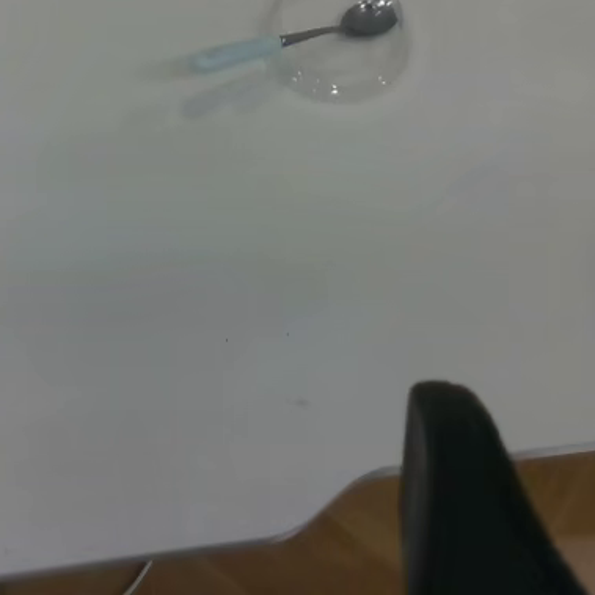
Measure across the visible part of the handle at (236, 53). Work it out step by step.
Physical span ≈ 5.6 cm
Edge pixels: (190, 65), (282, 42)
Span in the image = √((282 - 190)² + (65 - 42)²) = 95 px
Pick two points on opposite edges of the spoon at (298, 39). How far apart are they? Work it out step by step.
Physical span ≈ 12.6 cm
Edge pixels: (197, 70), (395, 11)
Span in the image = √((395 - 197)² + (70 - 11)²) = 207 px
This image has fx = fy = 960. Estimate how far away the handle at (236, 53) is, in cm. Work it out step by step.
Depth = focal length × physical span / span in the image = 960 × 5.6 / 95 = 56.6 cm
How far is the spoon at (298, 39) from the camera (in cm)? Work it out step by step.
Depth = focal length × physical span / span in the image = 960 × 12.6 / 207 = 58.4 cm
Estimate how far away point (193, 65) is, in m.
0.557
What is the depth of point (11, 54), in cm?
55.2
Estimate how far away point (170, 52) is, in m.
0.559
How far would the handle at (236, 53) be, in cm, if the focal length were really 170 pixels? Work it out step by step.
Depth = focal length × physical span / span in the image = 170 × 5.6 / 95 = 10.0 cm
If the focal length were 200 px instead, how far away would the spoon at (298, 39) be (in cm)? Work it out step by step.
Depth = focal length × physical span / span in the image = 200 × 12.6 / 207 = 12.2 cm
